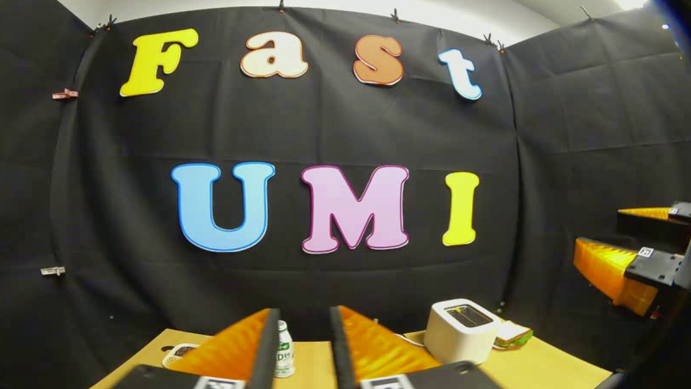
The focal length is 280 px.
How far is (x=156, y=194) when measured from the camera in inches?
29.14

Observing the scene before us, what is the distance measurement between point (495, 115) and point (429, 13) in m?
0.683

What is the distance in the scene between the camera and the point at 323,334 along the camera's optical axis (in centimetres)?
83.4

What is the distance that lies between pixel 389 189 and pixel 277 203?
14.31 inches

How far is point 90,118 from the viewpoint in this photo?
0.683m

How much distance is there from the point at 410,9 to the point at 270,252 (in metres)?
1.385

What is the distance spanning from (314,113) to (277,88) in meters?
0.166

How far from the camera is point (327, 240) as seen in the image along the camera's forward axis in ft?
2.796

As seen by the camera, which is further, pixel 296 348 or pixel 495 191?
pixel 495 191

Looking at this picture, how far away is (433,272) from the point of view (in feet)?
2.970

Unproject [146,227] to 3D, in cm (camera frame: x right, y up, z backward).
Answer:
(-64.4, -13.5, -72.3)

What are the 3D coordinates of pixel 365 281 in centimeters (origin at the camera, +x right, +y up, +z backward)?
(7.3, -32.4, -87.1)

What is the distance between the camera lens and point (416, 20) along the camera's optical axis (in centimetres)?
104.3

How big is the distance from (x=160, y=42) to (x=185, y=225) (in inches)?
33.36

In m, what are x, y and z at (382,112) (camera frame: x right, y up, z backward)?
(0.136, 0.322, -0.915)

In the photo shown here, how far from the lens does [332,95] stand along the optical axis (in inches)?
34.67

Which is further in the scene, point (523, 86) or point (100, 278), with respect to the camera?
point (523, 86)

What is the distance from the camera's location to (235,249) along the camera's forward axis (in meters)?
0.788

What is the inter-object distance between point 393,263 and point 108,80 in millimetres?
1359

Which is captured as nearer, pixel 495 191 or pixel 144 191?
pixel 144 191

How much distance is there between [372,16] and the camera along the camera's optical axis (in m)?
0.947
